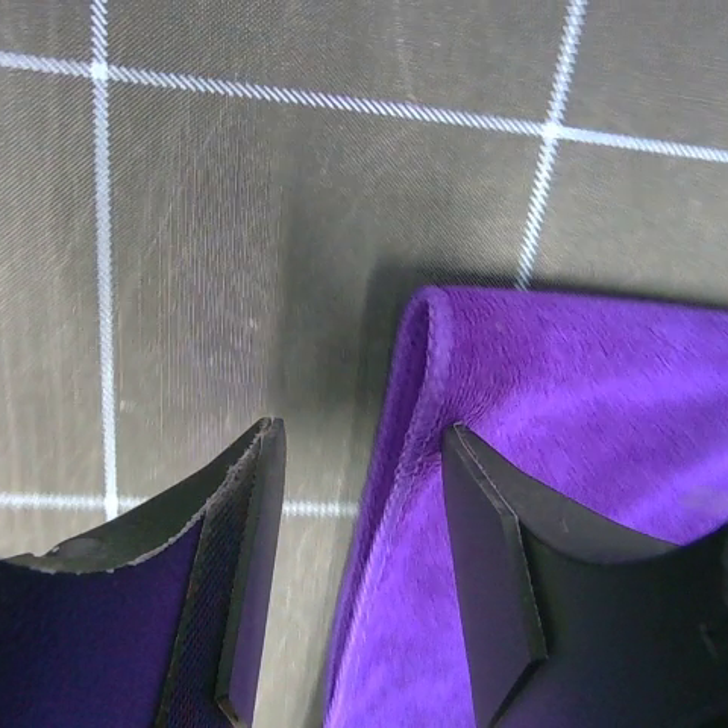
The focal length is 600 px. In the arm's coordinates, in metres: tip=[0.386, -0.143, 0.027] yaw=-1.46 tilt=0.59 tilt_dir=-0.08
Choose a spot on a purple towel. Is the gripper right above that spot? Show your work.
Purple towel: at (675, 417)
Where the gripper would land: (356, 417)
Offset right in the image ≈ 0.090 m
Offset up in the image ≈ -0.001 m
Image right, in the arm's axes = (cos(yaw), sin(yaw)) = (cos(-1.46), sin(-1.46)) = (0.111, -0.994)
Image up, in the arm's axes = (-sin(yaw), cos(yaw)) = (0.994, 0.111)
Move = offset right × image right + offset up × image up = 0.090 × (0.111, -0.994) + (-0.001) × (0.994, 0.111) = (0.009, -0.090) m
Target = tip + move = (0.386, -0.143) + (0.009, -0.090) = (0.395, -0.233) m
Length of the move = √(0.009² + (-0.090)²) = 0.090 m
Lined up (within 0.02 m)? 0.090 ≥ 0.02, so no
